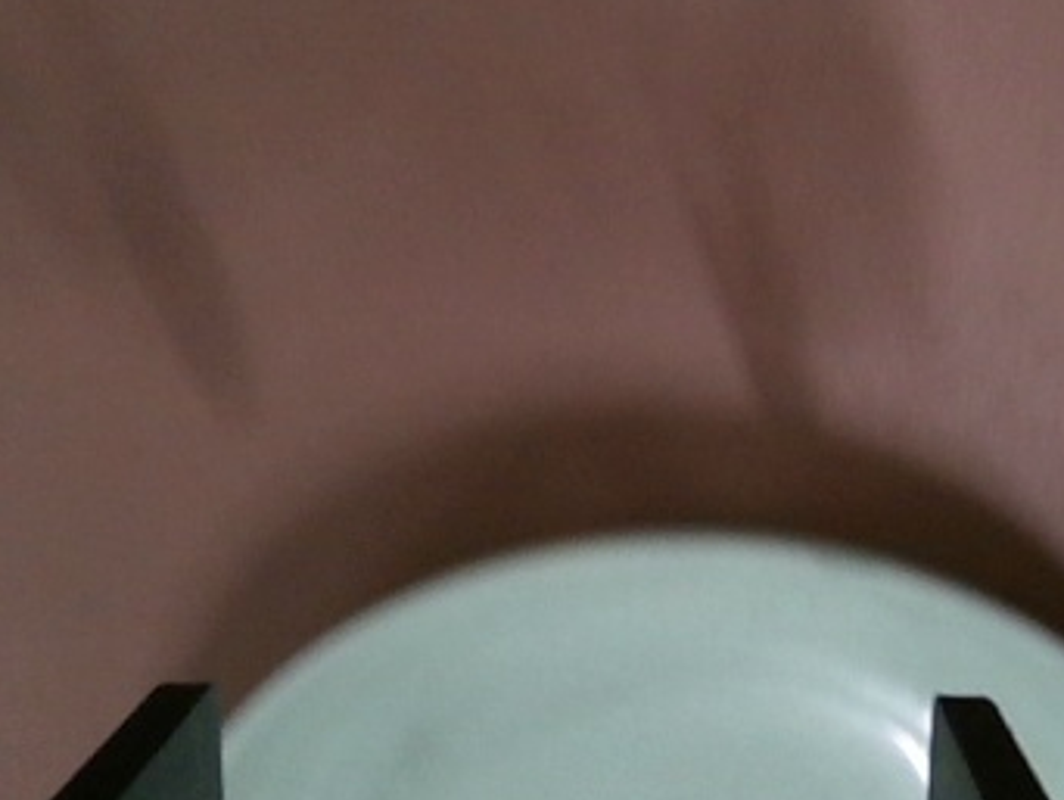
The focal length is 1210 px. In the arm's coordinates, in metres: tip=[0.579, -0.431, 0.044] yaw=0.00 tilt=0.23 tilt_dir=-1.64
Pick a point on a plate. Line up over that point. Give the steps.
Plate: pixel (577, 757)
Where the gripper would land: (595, 597)
Gap right in the picture ≈ -0.004 m
Gap up in the picture ≈ -0.035 m
Picture right, in the arm's axes = (cos(yaw), sin(yaw)) = (cos(0.00), sin(0.00)) = (1.000, 0.000)
Picture up, in the arm's axes = (-sin(yaw), cos(yaw)) = (0.000, 1.000)
Move = gap right * picture right + gap up * picture up = -0.004 * (1.000, 0.000) + (-0.035) * (0.000, 1.000) = (-0.004, -0.035) m
Target = tip + move = (0.579, -0.431) + (-0.004, -0.035) = (0.575, -0.466) m
Distance to move = sqrt((-0.004)^2 + (-0.035)^2) = 0.035 m
Already lined up (within 0.02 m)? 0.035 >= 0.02, so no
